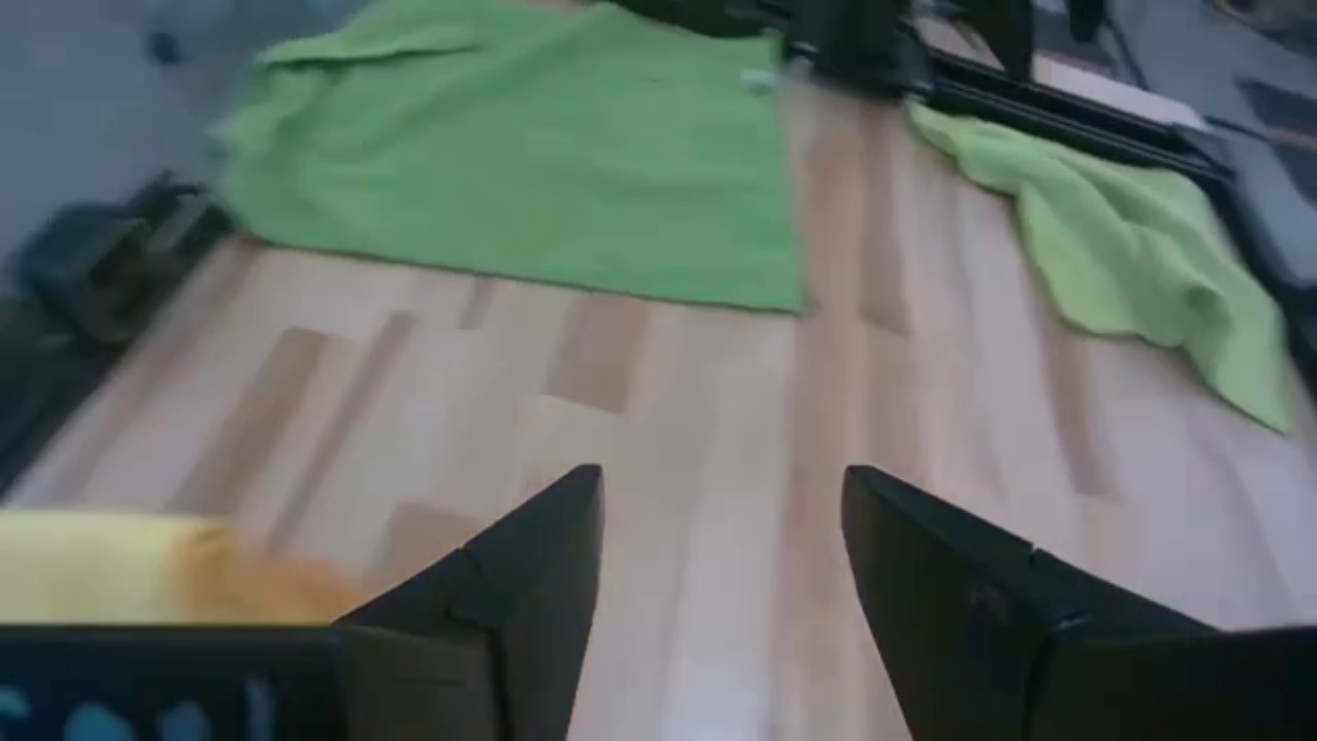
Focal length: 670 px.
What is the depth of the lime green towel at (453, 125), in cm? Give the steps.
True span ≈ 36.7 cm
Endpoints: (239, 95), (787, 172)
Apparent span = √((787 − 239)² + (172 − 95)²) = 553 px
Distance from the camera = focal length × true span ÷ apparent span = 670 × 36.7 ÷ 553 = 44.5 cm
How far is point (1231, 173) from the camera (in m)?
0.63
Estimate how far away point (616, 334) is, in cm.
38.0
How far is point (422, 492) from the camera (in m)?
0.30
